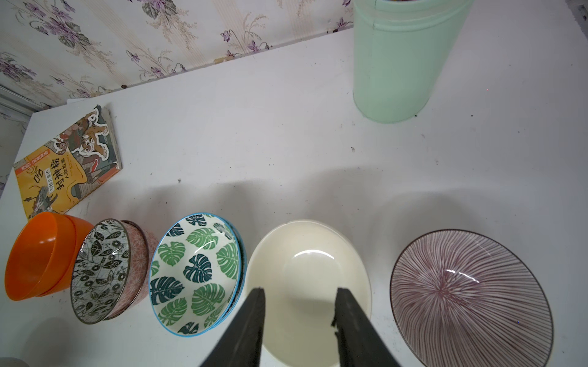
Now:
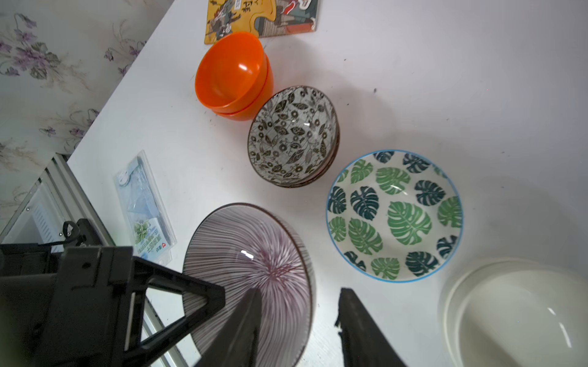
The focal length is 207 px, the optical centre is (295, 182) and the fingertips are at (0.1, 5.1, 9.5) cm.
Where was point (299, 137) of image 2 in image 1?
[127, 259]
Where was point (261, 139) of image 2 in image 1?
[91, 286]
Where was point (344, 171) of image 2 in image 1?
[154, 263]
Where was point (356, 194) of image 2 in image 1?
[189, 268]
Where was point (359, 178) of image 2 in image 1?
[178, 257]
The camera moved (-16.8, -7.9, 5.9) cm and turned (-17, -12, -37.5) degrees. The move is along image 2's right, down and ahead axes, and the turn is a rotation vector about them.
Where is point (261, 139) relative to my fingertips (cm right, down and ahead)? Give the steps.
Same point in image 1: (91, 286)
Lens distortion: small
With the camera's turn undone = (91, 286) rotated by (17, 12, 37.5) degrees = (163, 106)
Parallax in x = 163 − 261 = -98 px
Pixels from centre = 163 − 295 = -132 px
Depth = (focal length × move right − pixels from centre × move ahead) / parallax = (207 × (-16.8) − (-132) × 5.9) / (-98) = (-3477.6 − (-778.8)) / (-98) = -2698.8 / (-98) = 27.5 cm
Right of the camera ≈ -4.5 cm
Down from the camera ≈ -5.4 cm
From the fingertips = (right, down, depth) − fingertips = (-4.5, -5.4, 27.5) − (0.1, 5.1, 9.5) = (-4.6, -10.5, 18.0) cm
Would the fingertips close on that exact spot? no
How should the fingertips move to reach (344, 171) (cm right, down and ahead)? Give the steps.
Same point in image 1: (154, 263)
Lens distortion: small
With the camera's turn undone = (154, 263) rotated by (17, 12, 37.5) degrees = (210, 121)
Parallax in x = 210 − 344 = -134 px
Pixels from centre = 210 − 295 = -85 px
Depth = (focal length × move right − pixels from centre × move ahead) / parallax = (207 × (-16.8) − (-85) × 5.9) / (-134) = (-3477.6 − (-501.5)) / (-134) = -2976.1 / (-134) = 22.2 cm
Right of the camera ≈ 5.3 cm
Down from the camera ≈ -1.0 cm
From the fingertips = (right, down, depth) − fingertips = (5.3, -1.0, 22.2) − (0.1, 5.1, 9.5) = (5.2, -6.1, 12.7) cm
Would the fingertips close on that exact spot? no
